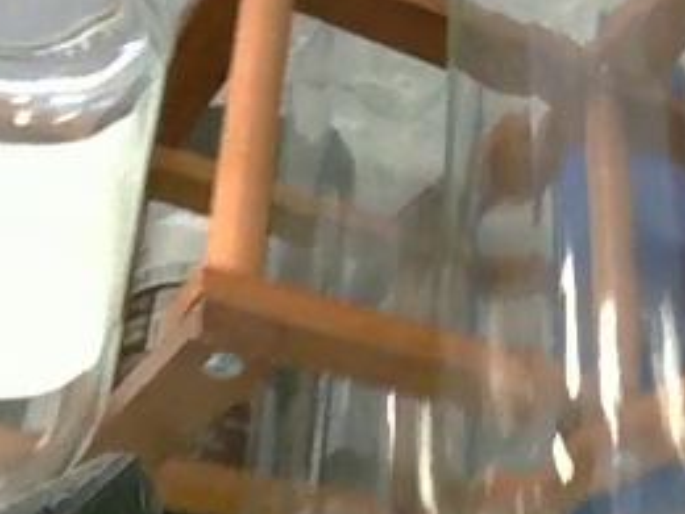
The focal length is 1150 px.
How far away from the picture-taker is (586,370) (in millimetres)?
237

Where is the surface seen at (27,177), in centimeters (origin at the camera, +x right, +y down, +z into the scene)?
(-8.1, -2.0, 31.5)

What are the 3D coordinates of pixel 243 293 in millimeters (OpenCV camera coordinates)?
(-20, 8, 242)

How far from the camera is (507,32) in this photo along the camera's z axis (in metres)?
0.282

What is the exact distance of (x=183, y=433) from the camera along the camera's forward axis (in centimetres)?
27.2

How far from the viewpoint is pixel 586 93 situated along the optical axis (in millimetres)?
264

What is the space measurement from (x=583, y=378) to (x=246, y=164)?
89 millimetres

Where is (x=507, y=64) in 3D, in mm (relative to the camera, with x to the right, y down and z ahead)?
(41, -46, 278)

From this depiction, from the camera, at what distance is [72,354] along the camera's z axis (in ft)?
0.952

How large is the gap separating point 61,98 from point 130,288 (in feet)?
0.191

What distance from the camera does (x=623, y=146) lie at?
0.840 ft

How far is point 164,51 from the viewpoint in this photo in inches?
12.30

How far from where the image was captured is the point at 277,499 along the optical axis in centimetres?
30.2

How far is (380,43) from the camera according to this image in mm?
315

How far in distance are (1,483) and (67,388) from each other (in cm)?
2.7
